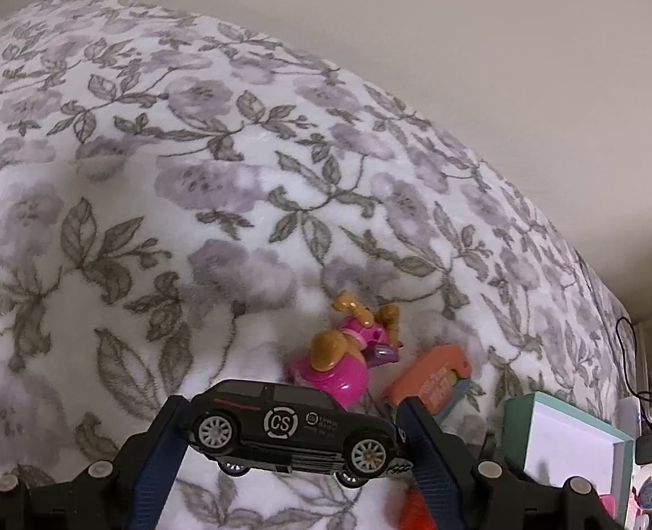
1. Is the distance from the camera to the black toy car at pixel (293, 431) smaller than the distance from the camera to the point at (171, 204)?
Yes.
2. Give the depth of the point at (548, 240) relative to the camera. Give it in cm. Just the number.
39.3
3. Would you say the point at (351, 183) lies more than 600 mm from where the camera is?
No.
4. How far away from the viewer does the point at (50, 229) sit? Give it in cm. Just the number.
16.0
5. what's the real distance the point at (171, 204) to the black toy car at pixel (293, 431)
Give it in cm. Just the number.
16.7
